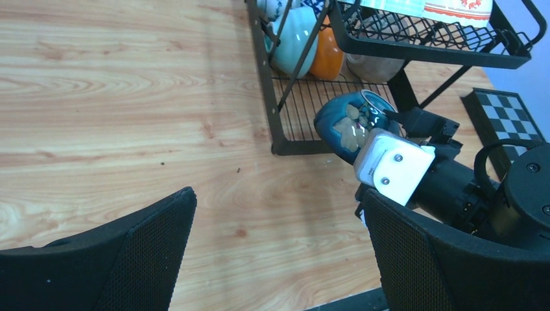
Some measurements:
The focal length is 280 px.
Query: Check whether the distance from the camera to the surface at x=144, y=19 is below 1000mm.
Result: Yes.
Query: Check whether the distance from the camera to the surface at x=165, y=168 is below 200mm.
Result: No.
Query: Check whether the distance from the camera to the surface at x=298, y=118 is below 250mm.
Result: No.
Query: Check whether the distance from the camera to the surface at x=388, y=245 is below 60mm.
Result: No.
Query: Check whether the distance from the camera to the surface at x=37, y=32 is below 300mm.
Result: No.
